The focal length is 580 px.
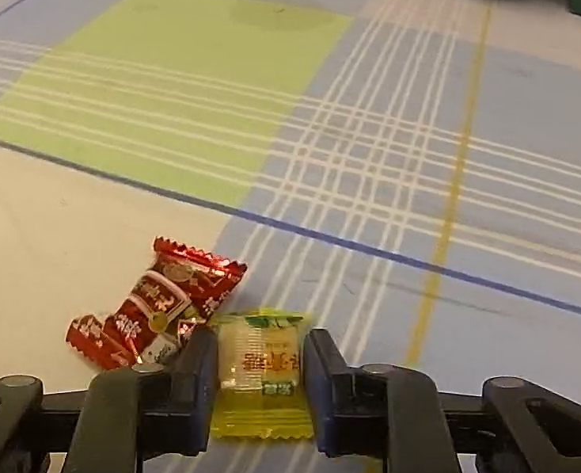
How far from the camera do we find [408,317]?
0.183 m

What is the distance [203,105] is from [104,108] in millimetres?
47

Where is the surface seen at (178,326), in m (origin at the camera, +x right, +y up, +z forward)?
(-0.031, -0.025, 0.164)

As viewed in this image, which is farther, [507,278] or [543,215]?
[543,215]

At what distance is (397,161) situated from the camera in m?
0.236

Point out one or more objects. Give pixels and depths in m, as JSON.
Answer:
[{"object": "red candy", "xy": [157, 311], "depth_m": 0.165}, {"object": "yellow candy", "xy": [263, 371], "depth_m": 0.137}]

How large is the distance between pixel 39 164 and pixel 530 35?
0.280 metres

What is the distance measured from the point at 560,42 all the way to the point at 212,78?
20.7 cm

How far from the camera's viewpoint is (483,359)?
17.1cm

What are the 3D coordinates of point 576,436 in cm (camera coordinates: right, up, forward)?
(4.1, -2.9, 7.5)

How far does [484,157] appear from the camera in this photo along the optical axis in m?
0.238

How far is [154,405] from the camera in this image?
9.1cm

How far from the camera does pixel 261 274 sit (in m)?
0.195

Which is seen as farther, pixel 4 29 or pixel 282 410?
pixel 4 29

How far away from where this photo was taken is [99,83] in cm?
27.7

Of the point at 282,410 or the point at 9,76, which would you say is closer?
the point at 282,410

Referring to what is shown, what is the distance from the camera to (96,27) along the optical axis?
0.320m

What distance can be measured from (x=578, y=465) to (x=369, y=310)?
0.397 ft
